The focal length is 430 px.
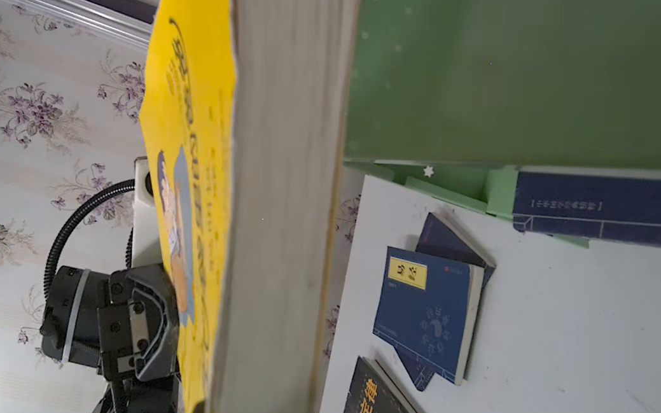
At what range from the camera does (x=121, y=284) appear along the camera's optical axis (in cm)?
27.8

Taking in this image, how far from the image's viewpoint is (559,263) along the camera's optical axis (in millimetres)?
480

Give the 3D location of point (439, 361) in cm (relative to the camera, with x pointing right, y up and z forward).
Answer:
(12.3, -17.4, 56.8)

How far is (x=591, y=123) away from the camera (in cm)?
13.9

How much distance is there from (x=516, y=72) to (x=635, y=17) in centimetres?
4.0

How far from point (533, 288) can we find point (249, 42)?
495 millimetres

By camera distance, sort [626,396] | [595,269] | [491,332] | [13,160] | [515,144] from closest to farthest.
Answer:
[515,144] < [626,396] < [595,269] < [491,332] < [13,160]

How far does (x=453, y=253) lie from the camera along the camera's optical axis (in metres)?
0.599

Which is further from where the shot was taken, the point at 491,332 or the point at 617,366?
the point at 491,332

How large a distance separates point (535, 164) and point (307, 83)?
11.2 cm

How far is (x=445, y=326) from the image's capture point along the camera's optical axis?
0.568 meters

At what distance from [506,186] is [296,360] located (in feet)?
1.145

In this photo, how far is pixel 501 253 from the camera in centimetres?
55.0

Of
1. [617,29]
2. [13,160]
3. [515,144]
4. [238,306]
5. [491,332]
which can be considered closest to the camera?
[238,306]

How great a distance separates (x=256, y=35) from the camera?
63 mm

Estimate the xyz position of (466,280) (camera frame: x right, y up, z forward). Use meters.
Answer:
(0.149, -0.079, 0.549)

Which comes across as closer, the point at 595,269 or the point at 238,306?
the point at 238,306

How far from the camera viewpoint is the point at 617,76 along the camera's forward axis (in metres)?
0.135

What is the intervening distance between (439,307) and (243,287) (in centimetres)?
54.9

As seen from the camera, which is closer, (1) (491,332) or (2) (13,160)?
(1) (491,332)

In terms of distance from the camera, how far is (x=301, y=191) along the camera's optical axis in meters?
0.068

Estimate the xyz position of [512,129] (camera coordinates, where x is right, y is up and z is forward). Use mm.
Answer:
(61, 26, 166)

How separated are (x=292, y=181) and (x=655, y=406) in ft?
1.367
